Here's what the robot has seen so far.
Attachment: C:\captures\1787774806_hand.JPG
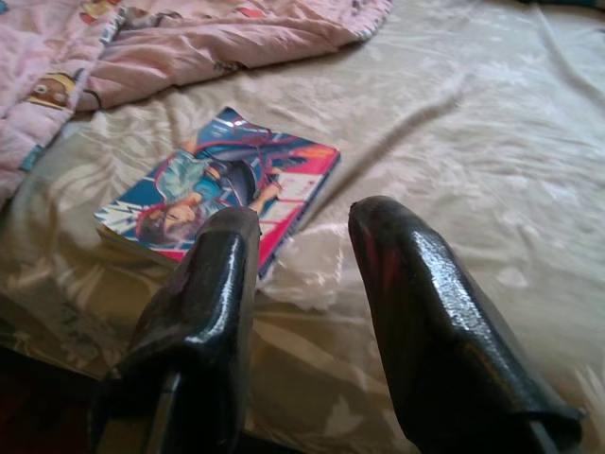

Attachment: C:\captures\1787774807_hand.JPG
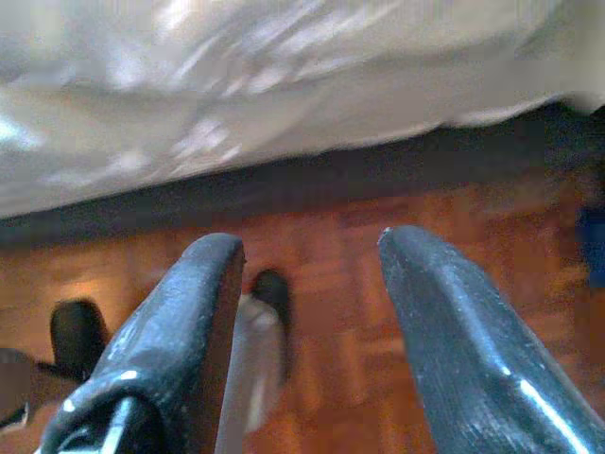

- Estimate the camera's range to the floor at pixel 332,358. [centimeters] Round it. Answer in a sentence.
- The camera depth at the floor at pixel 332,358 is 70 cm.
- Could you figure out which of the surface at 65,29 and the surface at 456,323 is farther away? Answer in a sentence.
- Depth comparison of the surface at 65,29 and the surface at 456,323: the farther is the surface at 65,29.
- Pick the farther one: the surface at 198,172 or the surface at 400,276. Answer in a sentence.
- Measured from the camera, the farther of the surface at 198,172 and the surface at 400,276 is the surface at 198,172.
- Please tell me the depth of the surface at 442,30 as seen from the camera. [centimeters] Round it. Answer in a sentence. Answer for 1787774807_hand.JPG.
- From the look of it, the surface at 442,30 is 24 cm from the camera.
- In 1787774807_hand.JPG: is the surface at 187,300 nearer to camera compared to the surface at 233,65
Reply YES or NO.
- YES
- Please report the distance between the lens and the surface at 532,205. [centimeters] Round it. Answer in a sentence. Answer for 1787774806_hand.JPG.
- Along the camera's viewing axis, the surface at 532,205 is 37 cm out.
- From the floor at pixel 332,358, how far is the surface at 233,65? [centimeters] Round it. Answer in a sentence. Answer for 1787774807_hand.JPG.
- The distance separating the floor at pixel 332,358 and the surface at 233,65 is roughly 58 cm.
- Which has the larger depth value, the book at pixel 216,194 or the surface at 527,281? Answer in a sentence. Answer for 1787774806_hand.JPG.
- Between the book at pixel 216,194 and the surface at 527,281, the more distant from the lens is the book at pixel 216,194.
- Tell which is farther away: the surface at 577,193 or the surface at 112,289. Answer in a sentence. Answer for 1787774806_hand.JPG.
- For the surface at 577,193 versus the surface at 112,289, the deeper object is the surface at 577,193.
